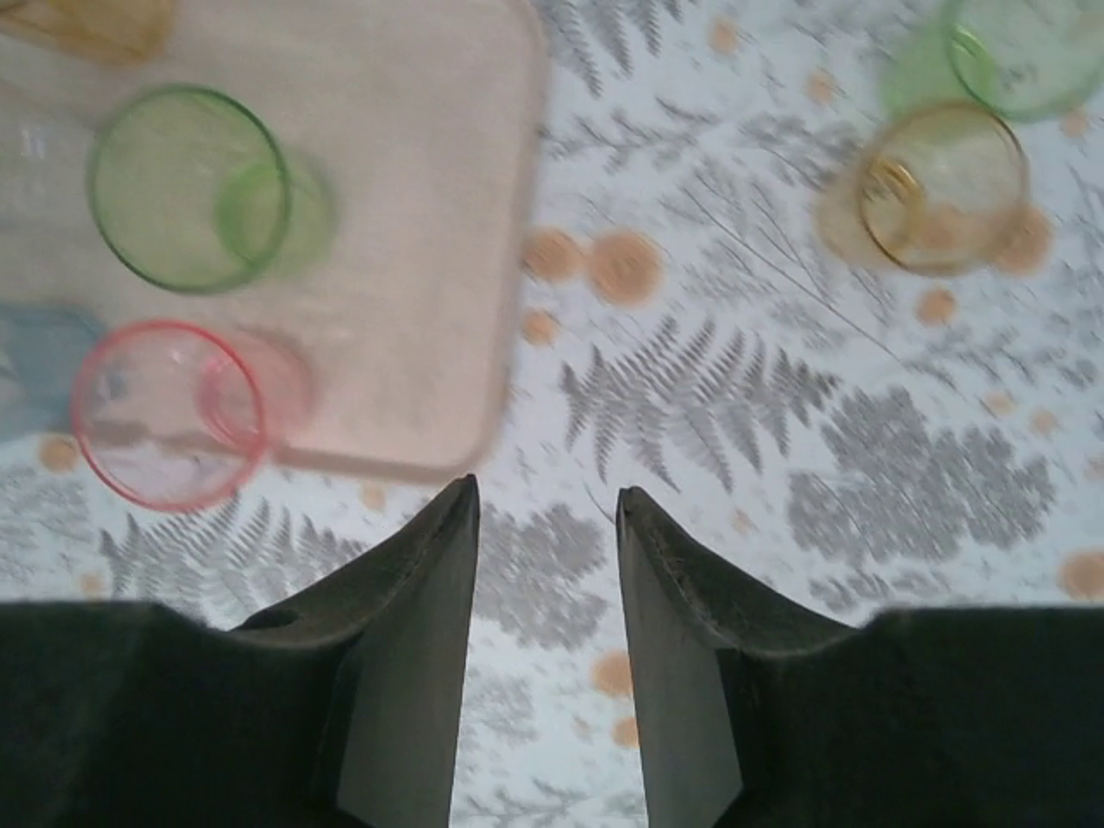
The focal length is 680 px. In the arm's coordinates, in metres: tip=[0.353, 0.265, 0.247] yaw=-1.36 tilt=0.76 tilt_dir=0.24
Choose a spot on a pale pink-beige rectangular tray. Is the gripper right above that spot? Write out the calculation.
Pale pink-beige rectangular tray: at (411, 95)
Spot straight below the gripper: (564, 398)
Gap right in the image ≈ -0.082 m
Gap up in the image ≈ 0.162 m
Image right, in the arm's axes = (cos(yaw), sin(yaw)) = (cos(-1.36), sin(-1.36)) = (0.209, -0.978)
Image up, in the arm's axes = (-sin(yaw), cos(yaw)) = (0.978, 0.209)
Move = gap right × image right + gap up × image up = -0.082 × (0.209, -0.978) + 0.162 × (0.978, 0.209) = (0.141, 0.114) m
Goal = tip + move = (0.353, 0.265) + (0.141, 0.114) = (0.494, 0.379) m
Distance to move = √(0.141² + 0.114²) = 0.181 m
Lined up (within 0.02 m)? 0.181 ≥ 0.02, so no
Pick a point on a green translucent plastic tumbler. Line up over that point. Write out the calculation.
Green translucent plastic tumbler: at (1025, 59)
Spot straight below the gripper: (564, 398)
Gap right in the image ≈ 0.244 m
Gap up in the image ≈ 0.182 m
Image right, in the arm's axes = (cos(yaw), sin(yaw)) = (cos(-1.36), sin(-1.36)) = (0.209, -0.978)
Image up, in the arm's axes = (-sin(yaw), cos(yaw)) = (0.978, 0.209)
Move = gap right × image right + gap up × image up = 0.244 × (0.209, -0.978) + 0.182 × (0.978, 0.209) = (0.229, -0.201) m
Goal = tip + move = (0.353, 0.265) + (0.229, -0.201) = (0.582, 0.064) m
Distance to move = √(0.229² + (-0.201)²) = 0.305 m
Lined up already (within 0.02 m)? 0.305 ≥ 0.02, so no
